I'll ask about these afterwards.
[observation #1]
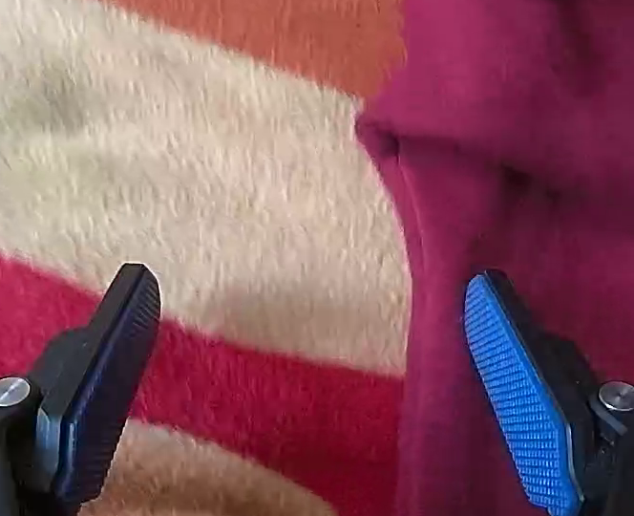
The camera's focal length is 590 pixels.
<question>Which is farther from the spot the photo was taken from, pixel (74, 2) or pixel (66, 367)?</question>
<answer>pixel (74, 2)</answer>
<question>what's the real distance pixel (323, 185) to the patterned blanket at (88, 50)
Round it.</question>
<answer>roughly 8 centimeters</answer>
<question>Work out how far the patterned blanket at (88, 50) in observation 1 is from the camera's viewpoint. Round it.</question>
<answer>roughly 15 centimeters</answer>
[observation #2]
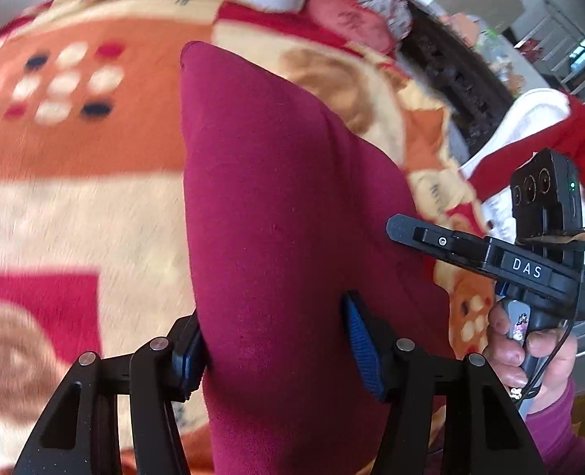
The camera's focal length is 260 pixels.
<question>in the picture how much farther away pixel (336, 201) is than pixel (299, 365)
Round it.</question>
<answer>roughly 5 centimeters</answer>
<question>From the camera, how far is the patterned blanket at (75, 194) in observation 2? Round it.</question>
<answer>roughly 15 centimeters</answer>
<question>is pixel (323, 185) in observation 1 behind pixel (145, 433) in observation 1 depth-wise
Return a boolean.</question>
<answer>true</answer>
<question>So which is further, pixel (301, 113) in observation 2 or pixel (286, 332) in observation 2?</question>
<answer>pixel (301, 113) in observation 2</answer>
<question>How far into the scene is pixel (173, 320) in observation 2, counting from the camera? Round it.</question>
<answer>roughly 16 centimeters</answer>
